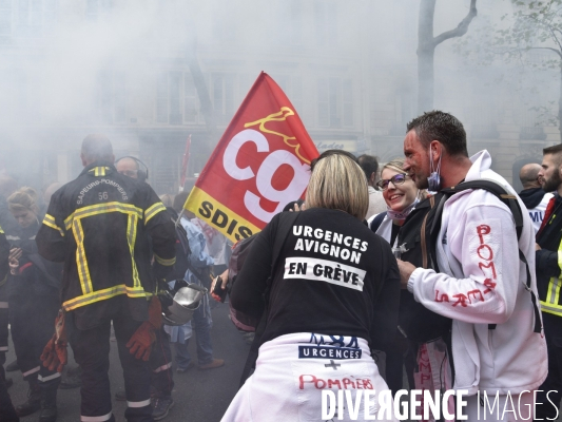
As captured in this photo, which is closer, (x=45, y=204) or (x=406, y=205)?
(x=406, y=205)

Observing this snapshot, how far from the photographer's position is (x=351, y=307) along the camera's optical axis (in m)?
1.45

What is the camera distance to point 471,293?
4.75 feet

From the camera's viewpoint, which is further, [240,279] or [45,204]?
[45,204]

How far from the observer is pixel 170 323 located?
295 centimetres

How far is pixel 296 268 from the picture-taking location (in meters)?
1.45

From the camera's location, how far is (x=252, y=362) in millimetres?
1569

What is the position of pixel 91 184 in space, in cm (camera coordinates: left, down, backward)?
(103, -15, -272)

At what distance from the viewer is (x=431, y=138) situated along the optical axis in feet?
5.48

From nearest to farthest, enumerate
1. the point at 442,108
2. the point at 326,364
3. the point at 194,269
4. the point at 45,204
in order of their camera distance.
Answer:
1. the point at 326,364
2. the point at 194,269
3. the point at 45,204
4. the point at 442,108

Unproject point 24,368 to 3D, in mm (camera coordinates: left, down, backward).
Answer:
(1723, 1060, -3387)

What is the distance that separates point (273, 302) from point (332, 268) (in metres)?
0.20

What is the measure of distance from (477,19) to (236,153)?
10.6 metres

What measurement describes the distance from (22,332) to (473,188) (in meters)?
3.09

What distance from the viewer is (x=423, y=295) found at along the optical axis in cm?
154

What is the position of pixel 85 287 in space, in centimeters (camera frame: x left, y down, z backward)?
(103, 40, -265)

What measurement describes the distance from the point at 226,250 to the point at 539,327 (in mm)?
4691

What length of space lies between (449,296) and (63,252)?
82.4 inches

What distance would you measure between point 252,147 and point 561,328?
178 cm

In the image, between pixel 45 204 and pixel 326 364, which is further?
pixel 45 204

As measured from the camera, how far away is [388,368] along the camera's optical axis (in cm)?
167

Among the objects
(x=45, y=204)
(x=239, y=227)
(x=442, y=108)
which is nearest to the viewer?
(x=239, y=227)

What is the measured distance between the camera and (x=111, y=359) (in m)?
4.52
